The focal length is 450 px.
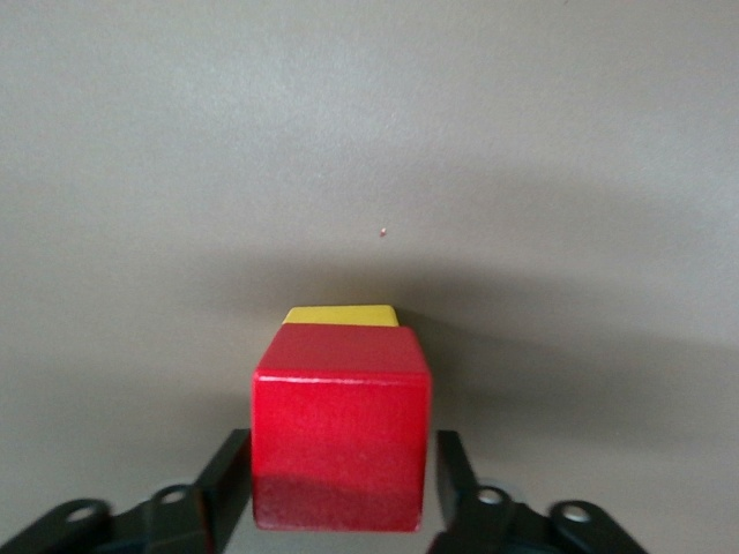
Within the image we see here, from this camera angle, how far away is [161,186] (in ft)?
0.664

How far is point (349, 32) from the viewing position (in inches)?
7.59

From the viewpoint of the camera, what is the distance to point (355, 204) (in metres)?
0.207

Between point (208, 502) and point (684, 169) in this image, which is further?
point (684, 169)

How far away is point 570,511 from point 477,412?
126mm

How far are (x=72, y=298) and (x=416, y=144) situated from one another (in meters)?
0.177

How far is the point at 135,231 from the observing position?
0.206 metres

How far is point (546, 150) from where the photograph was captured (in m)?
0.206

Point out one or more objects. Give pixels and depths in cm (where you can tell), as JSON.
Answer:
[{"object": "small bright yellow cube", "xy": [342, 315]}, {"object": "deep red cube", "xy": [342, 444], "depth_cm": 12.9}]

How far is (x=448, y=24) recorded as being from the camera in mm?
194

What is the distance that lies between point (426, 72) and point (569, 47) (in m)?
0.065

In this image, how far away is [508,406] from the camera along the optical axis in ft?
0.755

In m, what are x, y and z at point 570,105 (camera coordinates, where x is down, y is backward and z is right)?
(-0.080, -0.202, 0.090)

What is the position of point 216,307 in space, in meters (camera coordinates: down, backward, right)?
(0.012, -0.214, -0.075)

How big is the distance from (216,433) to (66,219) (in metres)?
0.124

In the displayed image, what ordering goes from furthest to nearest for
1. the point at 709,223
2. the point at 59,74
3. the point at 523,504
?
the point at 709,223, the point at 59,74, the point at 523,504

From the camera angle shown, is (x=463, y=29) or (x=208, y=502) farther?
(x=463, y=29)

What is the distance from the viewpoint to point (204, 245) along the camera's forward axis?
0.684 ft
